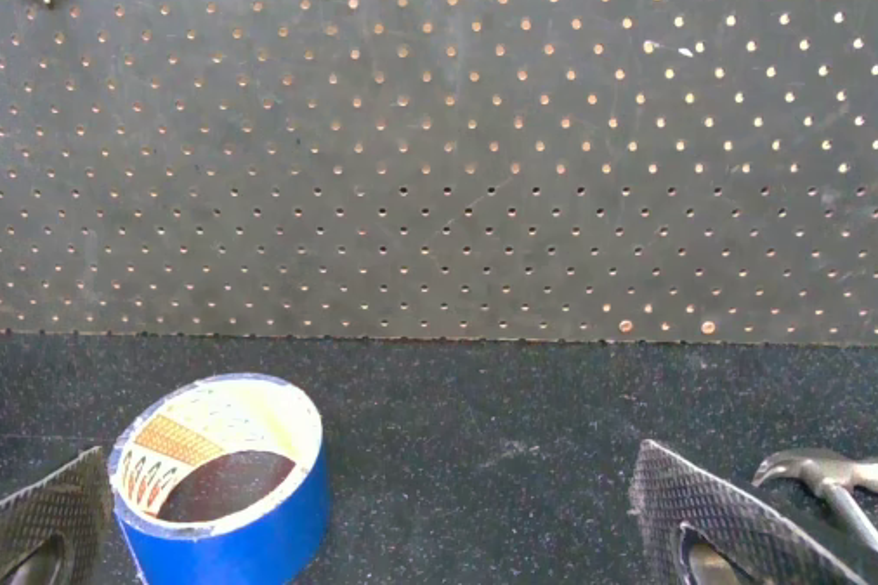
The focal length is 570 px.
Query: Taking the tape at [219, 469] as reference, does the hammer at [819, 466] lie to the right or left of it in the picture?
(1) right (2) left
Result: 1
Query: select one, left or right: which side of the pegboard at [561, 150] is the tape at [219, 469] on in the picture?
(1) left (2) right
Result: 1
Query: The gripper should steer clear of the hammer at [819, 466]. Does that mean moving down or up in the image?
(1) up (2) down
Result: 1
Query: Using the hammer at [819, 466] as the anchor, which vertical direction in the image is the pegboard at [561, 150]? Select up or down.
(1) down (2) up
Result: 2
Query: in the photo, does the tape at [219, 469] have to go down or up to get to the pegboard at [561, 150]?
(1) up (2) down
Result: 1
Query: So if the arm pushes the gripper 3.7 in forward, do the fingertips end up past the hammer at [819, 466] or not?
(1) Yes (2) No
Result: 2
